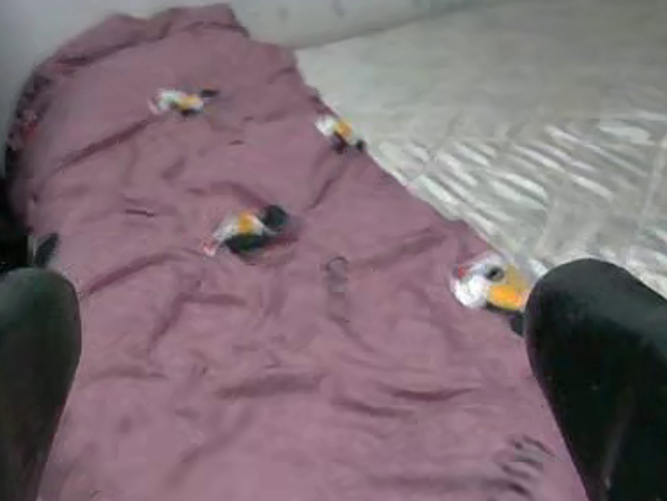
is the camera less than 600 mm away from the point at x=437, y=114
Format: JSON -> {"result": false}
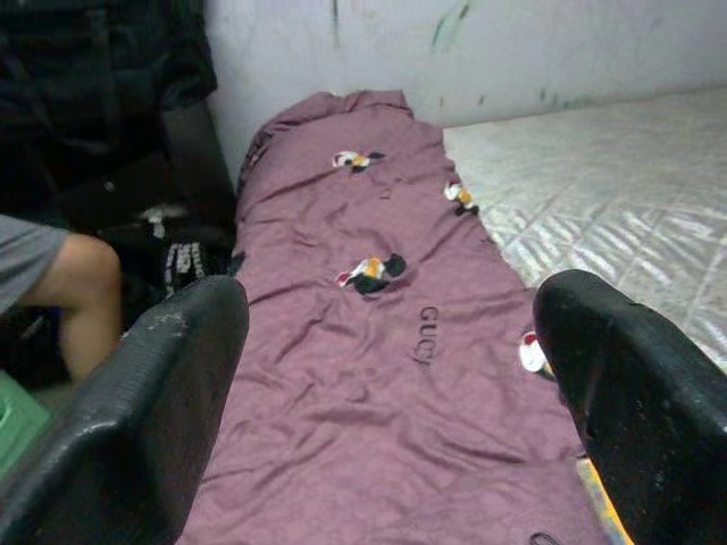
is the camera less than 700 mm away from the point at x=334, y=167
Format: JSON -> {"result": false}
